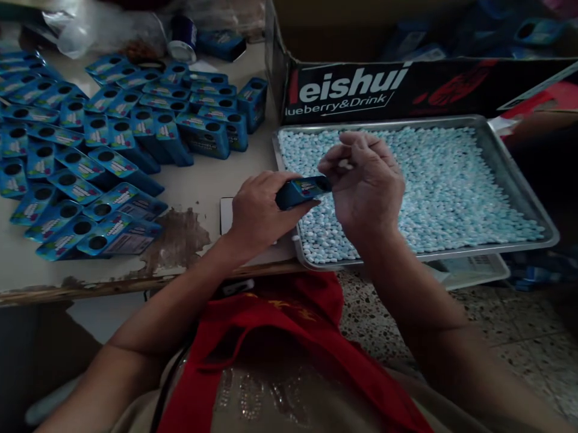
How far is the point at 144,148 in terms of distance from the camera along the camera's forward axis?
317 millimetres

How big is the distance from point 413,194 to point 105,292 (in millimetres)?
614

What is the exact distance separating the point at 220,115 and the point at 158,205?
0.240 metres

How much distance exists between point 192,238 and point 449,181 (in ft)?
1.818

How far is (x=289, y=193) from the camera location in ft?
0.774

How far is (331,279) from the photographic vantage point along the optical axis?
463 mm

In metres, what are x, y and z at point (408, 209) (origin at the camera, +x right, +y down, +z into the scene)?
(0.232, -0.018, 0.408)

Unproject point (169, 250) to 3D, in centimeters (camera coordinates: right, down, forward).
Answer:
(-22.0, 8.3, 32.9)

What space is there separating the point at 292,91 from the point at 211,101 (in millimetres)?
143

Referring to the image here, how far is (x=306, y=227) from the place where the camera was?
0.359m

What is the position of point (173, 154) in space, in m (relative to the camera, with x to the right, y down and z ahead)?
(-0.211, -0.150, 0.333)

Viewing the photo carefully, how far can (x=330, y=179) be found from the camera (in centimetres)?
27.2

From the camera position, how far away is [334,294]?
44.8cm

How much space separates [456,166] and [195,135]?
1.842ft

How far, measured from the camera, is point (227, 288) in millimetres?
406

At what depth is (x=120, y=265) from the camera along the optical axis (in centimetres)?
30.8

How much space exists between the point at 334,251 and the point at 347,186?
0.564 ft

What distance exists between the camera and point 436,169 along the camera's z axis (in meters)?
0.459
